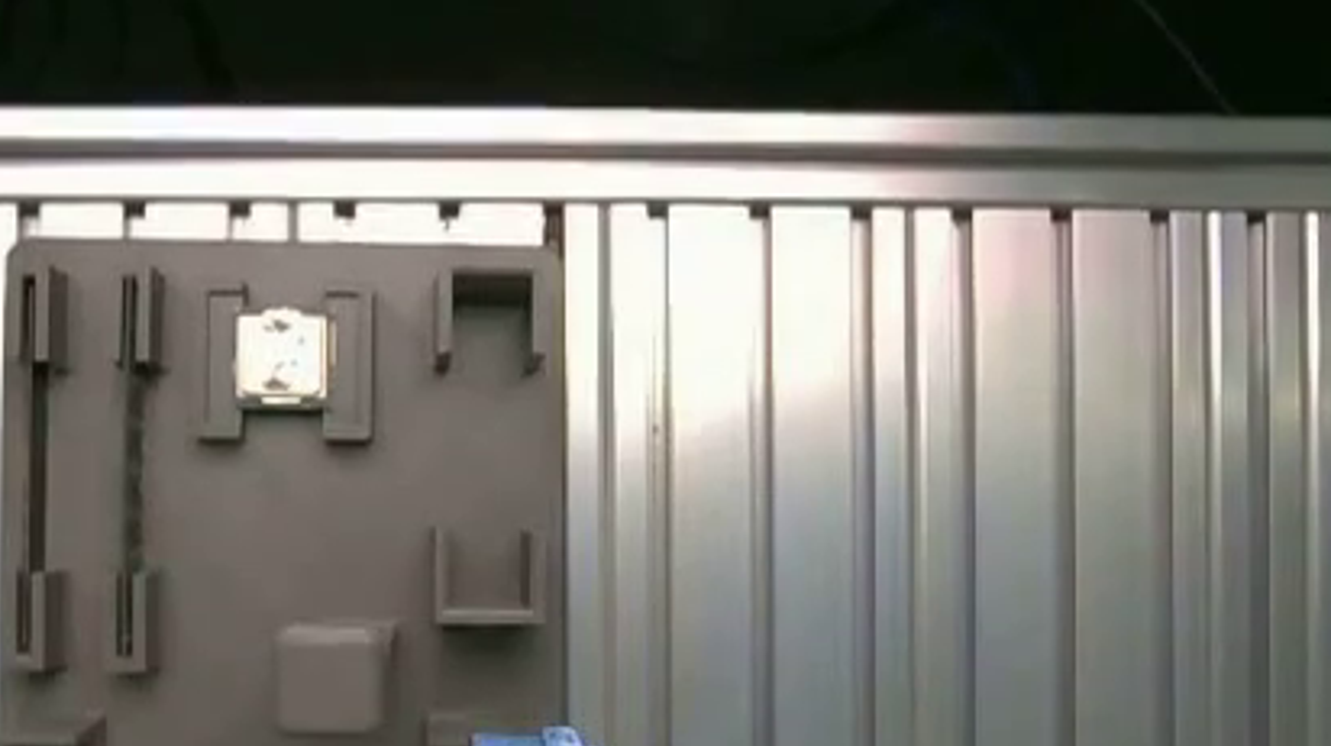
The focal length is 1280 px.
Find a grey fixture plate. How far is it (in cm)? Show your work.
Location: (282, 528)
Opposite edges: (4, 524), (560, 524)
Size in pixels = 560 − 4 = 556 px
True size ≈ 20.3 cm
Distance = focal length × true size ÷ size in pixels = 1280 × 20.3 ÷ 556 = 46.7 cm
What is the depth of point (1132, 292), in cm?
49.7
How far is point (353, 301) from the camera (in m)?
0.47
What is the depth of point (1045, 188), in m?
0.49
